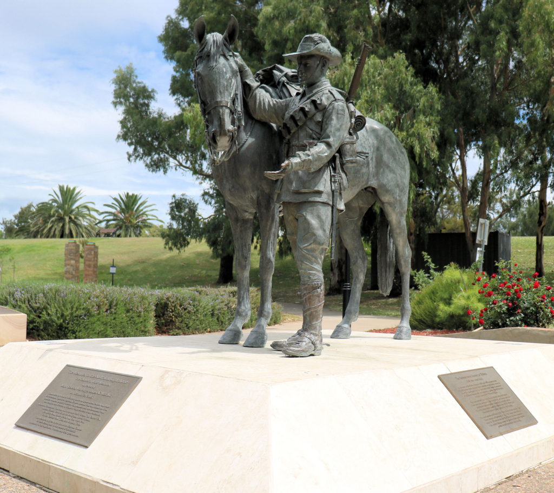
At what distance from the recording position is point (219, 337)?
521 centimetres

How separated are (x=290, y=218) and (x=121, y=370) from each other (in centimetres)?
167

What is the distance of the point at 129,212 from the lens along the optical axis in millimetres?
57781

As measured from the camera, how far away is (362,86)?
15.5 m

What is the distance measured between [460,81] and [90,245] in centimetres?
1702

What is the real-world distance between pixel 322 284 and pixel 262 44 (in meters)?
18.7

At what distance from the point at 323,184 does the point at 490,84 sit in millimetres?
16980

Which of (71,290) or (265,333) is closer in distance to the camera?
(265,333)

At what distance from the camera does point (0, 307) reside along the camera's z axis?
7.40 meters

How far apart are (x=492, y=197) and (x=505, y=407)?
19.9m

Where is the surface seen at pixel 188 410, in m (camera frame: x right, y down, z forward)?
(-0.46, 0.84, 2.74)

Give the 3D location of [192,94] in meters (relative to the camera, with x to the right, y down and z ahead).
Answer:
(-3.53, -6.33, 22.23)

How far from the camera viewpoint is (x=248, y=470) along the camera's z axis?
2285 mm

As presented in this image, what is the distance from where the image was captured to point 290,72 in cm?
459

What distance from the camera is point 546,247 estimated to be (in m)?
33.2

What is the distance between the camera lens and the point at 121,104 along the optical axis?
24422mm

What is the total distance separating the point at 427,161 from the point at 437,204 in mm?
5735

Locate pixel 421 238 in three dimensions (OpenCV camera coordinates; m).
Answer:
(5.52, -0.32, 20.42)

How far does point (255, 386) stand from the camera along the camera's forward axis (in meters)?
2.66

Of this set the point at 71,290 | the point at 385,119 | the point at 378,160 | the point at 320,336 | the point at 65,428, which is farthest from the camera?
the point at 385,119

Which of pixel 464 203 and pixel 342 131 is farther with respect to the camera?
pixel 464 203

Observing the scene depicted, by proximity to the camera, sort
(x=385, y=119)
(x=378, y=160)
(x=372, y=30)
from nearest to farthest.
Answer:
1. (x=378, y=160)
2. (x=385, y=119)
3. (x=372, y=30)
